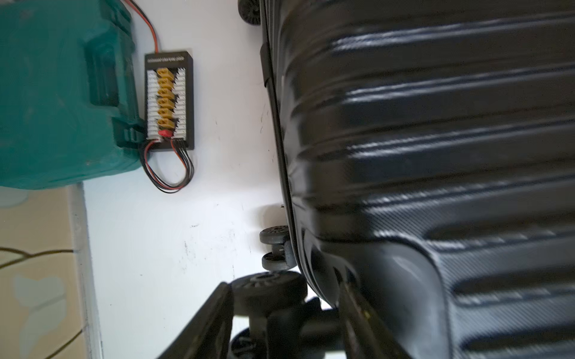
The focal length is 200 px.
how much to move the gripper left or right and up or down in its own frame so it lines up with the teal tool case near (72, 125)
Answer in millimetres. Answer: 277 mm to the left, 29 mm up
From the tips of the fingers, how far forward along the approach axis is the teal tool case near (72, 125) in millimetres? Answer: 199 mm
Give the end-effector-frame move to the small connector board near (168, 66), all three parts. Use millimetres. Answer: 176 mm to the left, 92 mm up, 276 mm forward
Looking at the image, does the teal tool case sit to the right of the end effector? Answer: No
